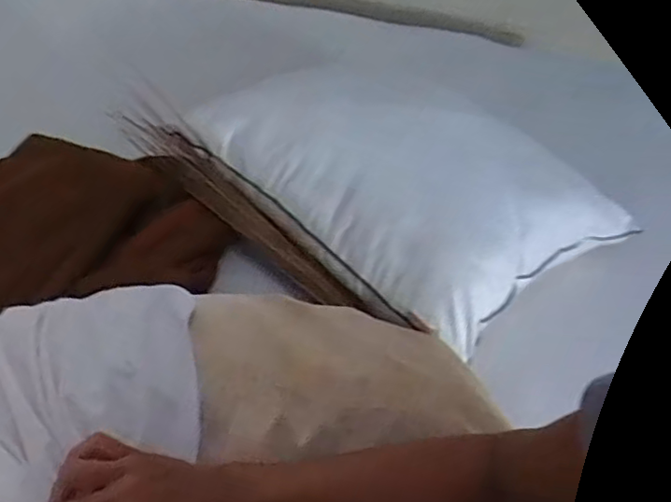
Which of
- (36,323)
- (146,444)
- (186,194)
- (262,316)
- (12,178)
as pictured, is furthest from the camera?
(186,194)

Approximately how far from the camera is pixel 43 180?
793 millimetres

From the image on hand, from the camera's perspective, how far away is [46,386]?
0.460 m

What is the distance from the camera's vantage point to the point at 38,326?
511 mm

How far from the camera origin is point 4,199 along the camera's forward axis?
2.530 ft

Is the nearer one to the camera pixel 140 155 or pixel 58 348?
pixel 58 348

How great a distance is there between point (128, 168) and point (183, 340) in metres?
0.444

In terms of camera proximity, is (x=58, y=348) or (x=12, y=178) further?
(x=12, y=178)

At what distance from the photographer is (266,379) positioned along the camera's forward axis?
1.717ft

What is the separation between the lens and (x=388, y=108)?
3.011 feet

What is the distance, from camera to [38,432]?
43.4 cm

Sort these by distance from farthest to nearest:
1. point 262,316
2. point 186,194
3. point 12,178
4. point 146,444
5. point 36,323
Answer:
point 186,194
point 12,178
point 262,316
point 36,323
point 146,444

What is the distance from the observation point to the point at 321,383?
535 mm

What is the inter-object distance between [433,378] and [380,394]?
0.213ft

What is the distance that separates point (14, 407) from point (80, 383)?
0.046 metres

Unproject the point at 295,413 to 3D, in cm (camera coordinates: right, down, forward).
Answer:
(-3.2, 13.2, 51.0)

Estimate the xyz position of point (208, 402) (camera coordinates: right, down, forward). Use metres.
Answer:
(-0.100, 0.120, 0.496)

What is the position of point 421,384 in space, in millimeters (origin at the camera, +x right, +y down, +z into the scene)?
(76, 120, 562)

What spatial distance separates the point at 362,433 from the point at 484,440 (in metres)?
0.098

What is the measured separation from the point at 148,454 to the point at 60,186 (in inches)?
18.81

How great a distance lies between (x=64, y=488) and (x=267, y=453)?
149mm

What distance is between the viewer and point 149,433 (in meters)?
0.464

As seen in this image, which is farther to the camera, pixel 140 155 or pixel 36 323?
pixel 140 155
